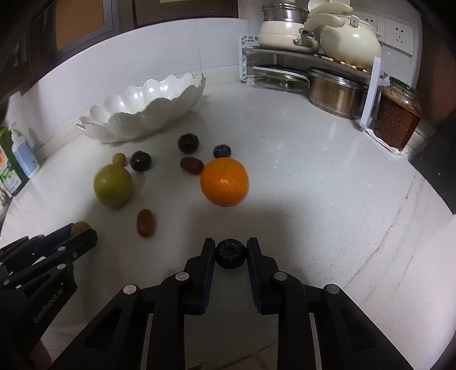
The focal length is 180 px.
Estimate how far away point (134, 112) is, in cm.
36.1
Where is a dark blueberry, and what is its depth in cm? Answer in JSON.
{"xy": [231, 254], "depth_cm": 11.3}
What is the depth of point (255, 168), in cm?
20.0
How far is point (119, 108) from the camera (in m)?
0.34
